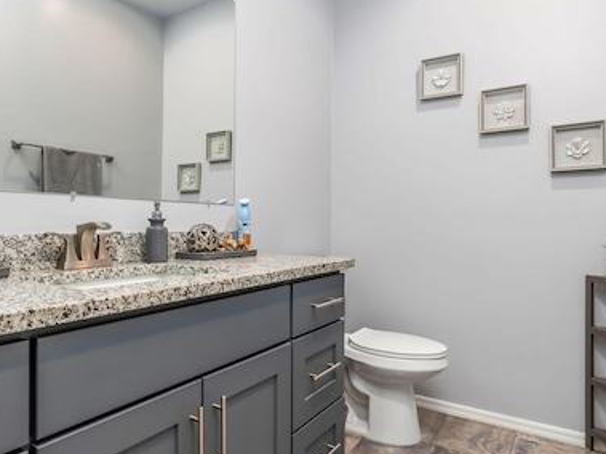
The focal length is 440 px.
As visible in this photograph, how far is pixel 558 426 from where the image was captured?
2137 mm

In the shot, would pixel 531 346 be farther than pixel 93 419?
Yes

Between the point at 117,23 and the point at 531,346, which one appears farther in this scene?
the point at 531,346

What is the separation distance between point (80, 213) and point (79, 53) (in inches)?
19.8

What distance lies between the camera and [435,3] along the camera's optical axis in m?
2.40

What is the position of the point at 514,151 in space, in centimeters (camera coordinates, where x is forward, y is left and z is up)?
(221, -101, 37)

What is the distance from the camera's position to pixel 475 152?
2.29 meters

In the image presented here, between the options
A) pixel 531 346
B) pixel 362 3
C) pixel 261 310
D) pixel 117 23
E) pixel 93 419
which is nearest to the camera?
pixel 93 419

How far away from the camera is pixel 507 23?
2.22 meters

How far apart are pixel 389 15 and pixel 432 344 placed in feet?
5.93

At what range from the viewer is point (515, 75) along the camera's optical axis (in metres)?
2.20

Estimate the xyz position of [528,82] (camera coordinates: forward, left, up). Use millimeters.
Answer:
(2178, -1065, 692)

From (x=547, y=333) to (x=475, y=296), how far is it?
34 centimetres

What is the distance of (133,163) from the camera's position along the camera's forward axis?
149 cm

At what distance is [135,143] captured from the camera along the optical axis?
1502mm

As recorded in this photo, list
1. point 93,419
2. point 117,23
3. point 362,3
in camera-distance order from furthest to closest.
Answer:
point 362,3, point 117,23, point 93,419

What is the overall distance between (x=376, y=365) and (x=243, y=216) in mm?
882

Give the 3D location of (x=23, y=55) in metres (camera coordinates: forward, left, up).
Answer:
(1.17, 0.79, 0.48)

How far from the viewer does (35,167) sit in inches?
47.1

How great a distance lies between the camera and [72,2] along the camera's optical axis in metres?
1.30

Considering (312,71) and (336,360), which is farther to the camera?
(312,71)

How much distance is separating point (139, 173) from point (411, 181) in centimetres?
150

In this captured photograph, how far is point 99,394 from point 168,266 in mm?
688
